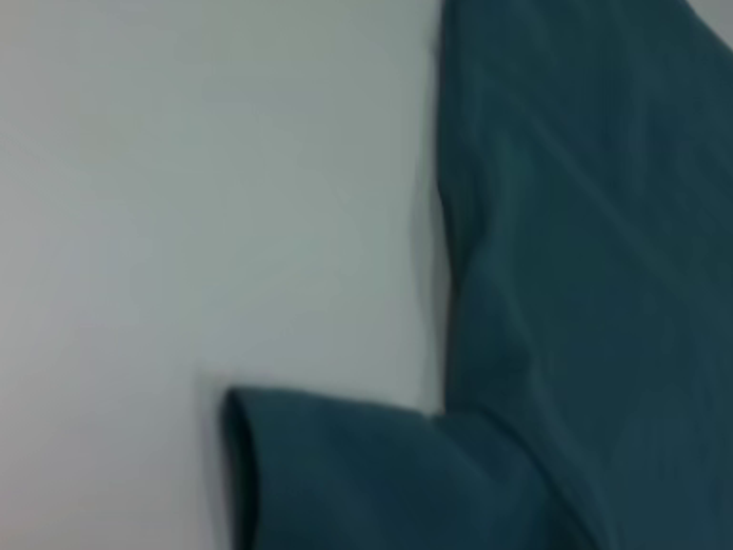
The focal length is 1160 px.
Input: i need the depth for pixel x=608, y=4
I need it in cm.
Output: 55.9 centimeters
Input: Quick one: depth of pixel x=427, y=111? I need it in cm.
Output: 36.7 centimeters
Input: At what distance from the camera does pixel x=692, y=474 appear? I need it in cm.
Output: 37.2 centimeters
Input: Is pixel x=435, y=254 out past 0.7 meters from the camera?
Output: no
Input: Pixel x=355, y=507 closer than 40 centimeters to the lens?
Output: yes
